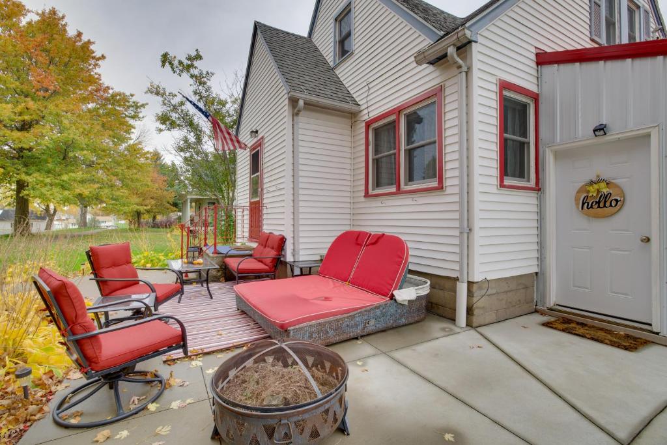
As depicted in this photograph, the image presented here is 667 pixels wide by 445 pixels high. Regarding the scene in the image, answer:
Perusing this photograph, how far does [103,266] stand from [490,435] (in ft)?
14.7

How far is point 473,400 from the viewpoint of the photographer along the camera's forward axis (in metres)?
2.36

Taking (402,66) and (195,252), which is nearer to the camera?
(402,66)

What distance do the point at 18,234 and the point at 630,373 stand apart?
284 inches

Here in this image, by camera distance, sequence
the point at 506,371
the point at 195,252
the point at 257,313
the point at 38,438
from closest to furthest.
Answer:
the point at 38,438 → the point at 506,371 → the point at 257,313 → the point at 195,252

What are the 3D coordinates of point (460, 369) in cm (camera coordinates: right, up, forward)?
(119, -138, 288)

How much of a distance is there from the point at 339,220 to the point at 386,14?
3936 millimetres

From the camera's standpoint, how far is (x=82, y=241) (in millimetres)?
7203

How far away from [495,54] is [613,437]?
4366 mm

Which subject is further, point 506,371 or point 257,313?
point 257,313

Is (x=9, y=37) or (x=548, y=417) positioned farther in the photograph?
(x=9, y=37)

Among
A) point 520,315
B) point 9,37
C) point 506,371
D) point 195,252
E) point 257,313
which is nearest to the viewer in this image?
point 506,371

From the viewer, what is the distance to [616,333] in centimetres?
371

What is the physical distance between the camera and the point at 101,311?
2.62 meters

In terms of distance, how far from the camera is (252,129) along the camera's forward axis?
8258mm

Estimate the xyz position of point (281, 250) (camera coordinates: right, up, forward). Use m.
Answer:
(-0.97, -0.52, 5.67)

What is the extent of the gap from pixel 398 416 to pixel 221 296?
12.8 ft

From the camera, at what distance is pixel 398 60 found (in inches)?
206

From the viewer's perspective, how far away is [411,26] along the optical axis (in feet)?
16.4

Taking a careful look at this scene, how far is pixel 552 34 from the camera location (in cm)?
497

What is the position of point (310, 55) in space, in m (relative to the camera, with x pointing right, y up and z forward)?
(-0.57, 4.13, 7.56)

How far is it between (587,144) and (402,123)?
2579 millimetres

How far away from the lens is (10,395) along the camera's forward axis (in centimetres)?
240
